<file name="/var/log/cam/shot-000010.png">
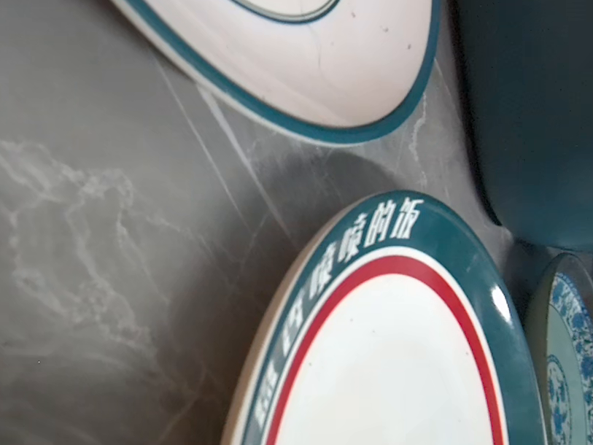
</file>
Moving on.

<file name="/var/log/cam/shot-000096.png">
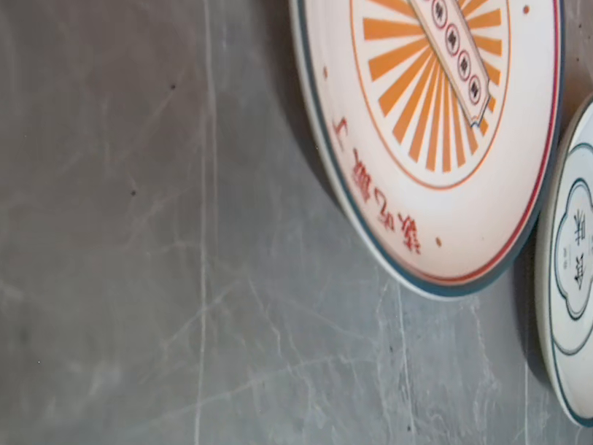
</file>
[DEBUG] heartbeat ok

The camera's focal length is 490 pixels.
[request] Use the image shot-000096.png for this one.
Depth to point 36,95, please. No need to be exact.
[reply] 95 mm.
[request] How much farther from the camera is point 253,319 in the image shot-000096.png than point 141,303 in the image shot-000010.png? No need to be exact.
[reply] 47 mm.
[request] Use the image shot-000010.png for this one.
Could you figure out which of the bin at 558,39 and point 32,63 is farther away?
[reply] The bin at 558,39.
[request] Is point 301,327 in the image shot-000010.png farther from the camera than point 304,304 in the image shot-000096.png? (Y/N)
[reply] N.
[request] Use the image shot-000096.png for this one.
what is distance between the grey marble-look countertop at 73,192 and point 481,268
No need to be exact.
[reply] 163 mm.
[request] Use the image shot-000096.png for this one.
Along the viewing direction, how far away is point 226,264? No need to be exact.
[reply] 133 mm.
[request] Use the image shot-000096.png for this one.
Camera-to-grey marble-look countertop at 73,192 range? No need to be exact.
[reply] 101 mm.
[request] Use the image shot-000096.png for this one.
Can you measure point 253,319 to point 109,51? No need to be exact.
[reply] 76 mm.
